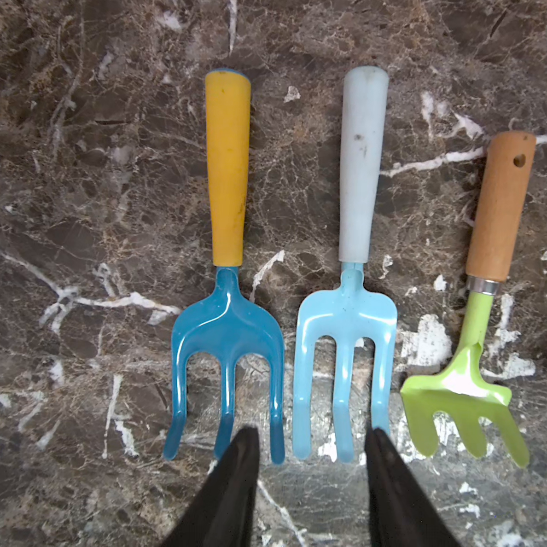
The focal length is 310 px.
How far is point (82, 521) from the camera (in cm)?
21.0
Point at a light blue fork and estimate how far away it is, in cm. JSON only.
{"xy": [346, 313], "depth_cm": 19.2}
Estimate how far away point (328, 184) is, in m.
0.196
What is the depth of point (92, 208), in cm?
19.4
